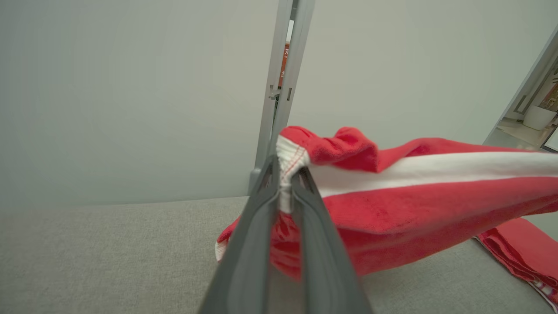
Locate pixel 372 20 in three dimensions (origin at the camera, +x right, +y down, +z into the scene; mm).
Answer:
(234, -321, 520)

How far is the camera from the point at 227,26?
456 millimetres

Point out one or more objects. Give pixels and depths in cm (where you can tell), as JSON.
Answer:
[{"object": "red cloth", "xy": [523, 253]}, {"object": "garment", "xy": [414, 191], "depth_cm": 12.9}, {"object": "vertical metal post", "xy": [284, 87], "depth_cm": 55.5}]

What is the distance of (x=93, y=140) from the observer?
505 mm

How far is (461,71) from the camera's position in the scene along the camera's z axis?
660 millimetres

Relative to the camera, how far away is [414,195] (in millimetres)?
128

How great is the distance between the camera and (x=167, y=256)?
24.8 cm

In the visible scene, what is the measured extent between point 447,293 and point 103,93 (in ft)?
2.348

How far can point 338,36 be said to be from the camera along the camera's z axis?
0.521 meters

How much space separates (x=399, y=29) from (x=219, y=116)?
525 millimetres

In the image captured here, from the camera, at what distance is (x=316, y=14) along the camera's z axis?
0.485 m

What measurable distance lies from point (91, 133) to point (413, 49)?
0.865 metres

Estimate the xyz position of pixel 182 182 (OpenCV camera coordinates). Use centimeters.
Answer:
(-27.9, 9.6, 62.0)

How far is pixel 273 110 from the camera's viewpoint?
579 mm

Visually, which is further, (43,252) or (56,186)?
(56,186)

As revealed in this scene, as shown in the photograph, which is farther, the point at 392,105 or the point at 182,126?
the point at 392,105

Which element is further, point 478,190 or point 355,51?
point 355,51

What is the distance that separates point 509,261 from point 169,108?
721 millimetres
